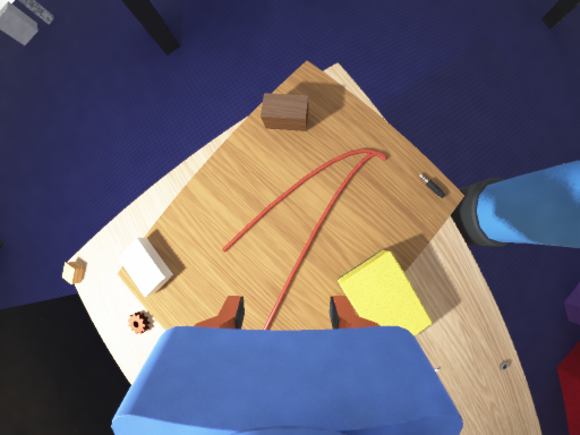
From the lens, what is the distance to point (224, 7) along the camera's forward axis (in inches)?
53.33

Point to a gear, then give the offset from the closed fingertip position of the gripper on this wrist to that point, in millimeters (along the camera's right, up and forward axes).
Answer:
(138,323), offset (-204, -90, 167)

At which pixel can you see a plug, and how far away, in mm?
(433, 187), 325 mm

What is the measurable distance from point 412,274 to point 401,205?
0.09 metres

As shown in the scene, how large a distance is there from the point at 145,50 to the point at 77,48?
727 mm

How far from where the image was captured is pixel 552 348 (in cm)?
107.7

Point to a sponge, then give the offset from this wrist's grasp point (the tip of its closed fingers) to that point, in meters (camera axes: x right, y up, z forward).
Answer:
[384, 293], offset (0.104, -0.028, 0.121)

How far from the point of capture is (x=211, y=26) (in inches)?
53.17

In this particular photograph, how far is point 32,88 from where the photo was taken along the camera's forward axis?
58.00 inches

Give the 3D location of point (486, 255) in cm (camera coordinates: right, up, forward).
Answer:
(94.5, -18.2, 116.1)

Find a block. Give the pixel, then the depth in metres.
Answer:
[284,111], 0.313 metres

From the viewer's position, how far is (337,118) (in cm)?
34.8

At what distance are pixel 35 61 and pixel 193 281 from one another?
106.30 inches

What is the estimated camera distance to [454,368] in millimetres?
315

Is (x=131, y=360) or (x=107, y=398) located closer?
(x=131, y=360)

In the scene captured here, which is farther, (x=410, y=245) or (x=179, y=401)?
(x=410, y=245)

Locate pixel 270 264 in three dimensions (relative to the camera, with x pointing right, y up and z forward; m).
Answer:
(-0.024, -0.056, 0.344)

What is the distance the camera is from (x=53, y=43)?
1.49m

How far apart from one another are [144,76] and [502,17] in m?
2.30

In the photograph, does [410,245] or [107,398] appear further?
[107,398]

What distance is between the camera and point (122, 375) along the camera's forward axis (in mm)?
536
